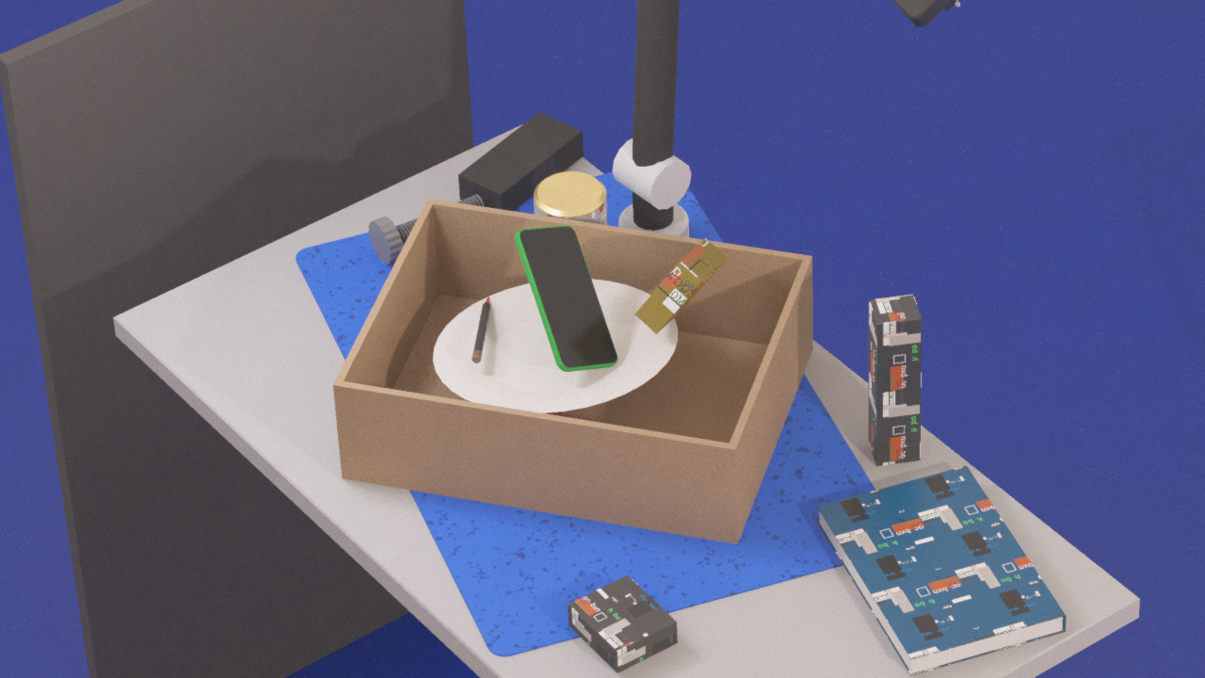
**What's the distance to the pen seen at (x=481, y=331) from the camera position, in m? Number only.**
4.45

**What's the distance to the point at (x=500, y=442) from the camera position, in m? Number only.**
4.33

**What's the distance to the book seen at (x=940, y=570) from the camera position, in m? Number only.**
4.26

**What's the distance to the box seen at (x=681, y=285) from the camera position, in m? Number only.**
4.39

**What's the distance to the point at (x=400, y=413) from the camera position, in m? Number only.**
4.35

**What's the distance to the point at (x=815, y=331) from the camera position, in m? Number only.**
5.76

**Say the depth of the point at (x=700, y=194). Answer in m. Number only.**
5.99

